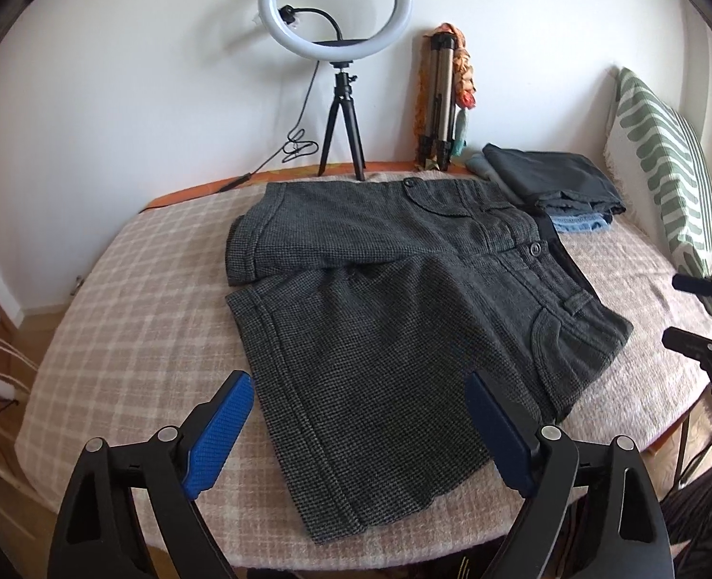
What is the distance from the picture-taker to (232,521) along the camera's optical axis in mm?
141

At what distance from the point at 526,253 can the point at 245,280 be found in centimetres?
33.2

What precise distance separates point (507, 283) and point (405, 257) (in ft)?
0.38

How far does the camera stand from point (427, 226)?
1.126 ft

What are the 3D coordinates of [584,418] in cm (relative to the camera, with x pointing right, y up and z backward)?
(20.4, -11.5, -18.3)

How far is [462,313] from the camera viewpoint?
233 millimetres

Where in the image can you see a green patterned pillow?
(665, 166)

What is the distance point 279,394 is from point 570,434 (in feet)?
0.81

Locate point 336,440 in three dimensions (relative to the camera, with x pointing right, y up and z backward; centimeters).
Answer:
(-1.4, -10.3, -18.1)

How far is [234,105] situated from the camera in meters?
0.48

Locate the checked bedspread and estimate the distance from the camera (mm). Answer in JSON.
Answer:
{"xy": [128, 308], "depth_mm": 294}

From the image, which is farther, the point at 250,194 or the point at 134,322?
the point at 250,194

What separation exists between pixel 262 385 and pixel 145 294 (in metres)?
0.24

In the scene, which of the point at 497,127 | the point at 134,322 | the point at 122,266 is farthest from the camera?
the point at 497,127

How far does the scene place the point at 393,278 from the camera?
288mm

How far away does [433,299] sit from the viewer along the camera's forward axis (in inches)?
10.36

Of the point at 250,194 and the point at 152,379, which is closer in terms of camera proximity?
the point at 152,379

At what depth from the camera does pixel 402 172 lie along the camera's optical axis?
53.9cm

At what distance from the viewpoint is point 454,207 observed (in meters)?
0.41
